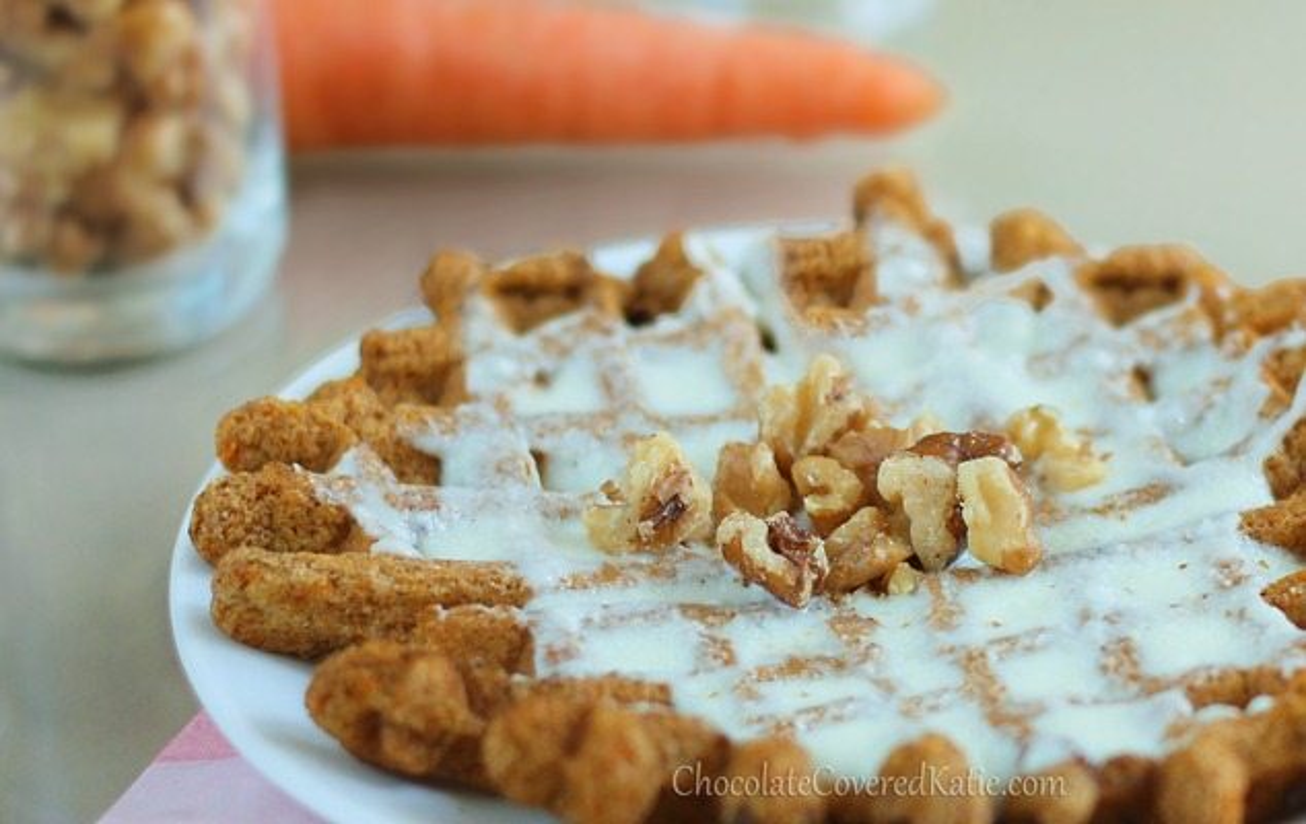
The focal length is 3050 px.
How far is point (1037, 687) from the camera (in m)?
0.414
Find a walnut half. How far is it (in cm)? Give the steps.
Location: (651, 501)
Edge pixels: (594, 544), (693, 470)
Apparent span = √((693 − 594)² + (544 − 470)²) = 124 px
True span ≈ 1.8 cm
Depth = focal length × true span ÷ apparent span = 3050 × 1.8 ÷ 124 = 44.3 cm
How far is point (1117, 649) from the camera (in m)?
0.419
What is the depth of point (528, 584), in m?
0.436
